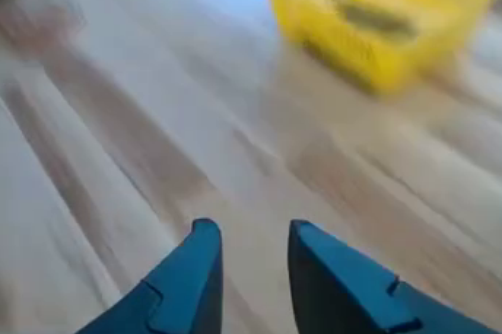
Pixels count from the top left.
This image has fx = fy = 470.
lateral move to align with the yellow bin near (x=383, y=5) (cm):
13.9 to the right
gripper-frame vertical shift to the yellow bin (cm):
3.6 up
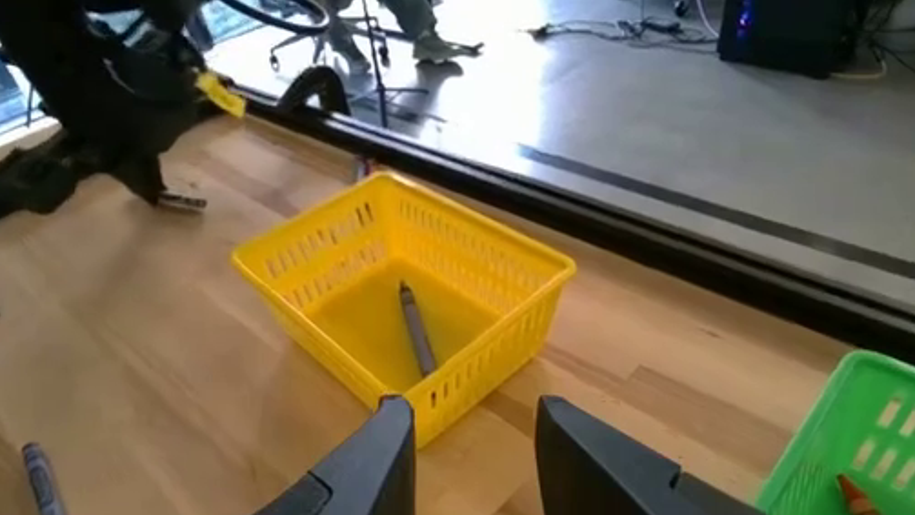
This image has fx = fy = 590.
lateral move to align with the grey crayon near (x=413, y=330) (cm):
1.9 to the left
